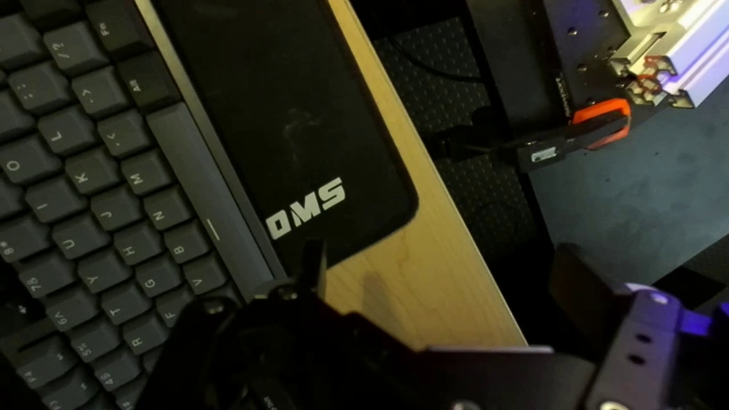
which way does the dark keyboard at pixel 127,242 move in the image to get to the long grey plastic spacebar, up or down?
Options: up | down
up
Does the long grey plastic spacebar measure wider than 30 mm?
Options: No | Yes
No
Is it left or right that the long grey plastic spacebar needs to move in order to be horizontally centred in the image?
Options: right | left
right
